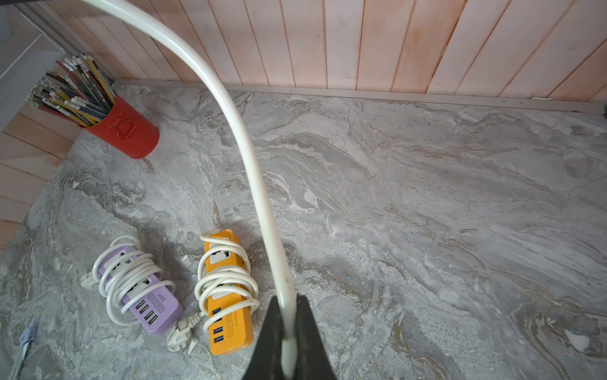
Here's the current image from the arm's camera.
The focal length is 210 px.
* **farther item, point <393, 280> vs point <45, 356>:** point <45, 356>
* **point <45, 356> to point <452, 99> dist (inches):** 35
* **camera depth of point <486, 106> (inches):** 15
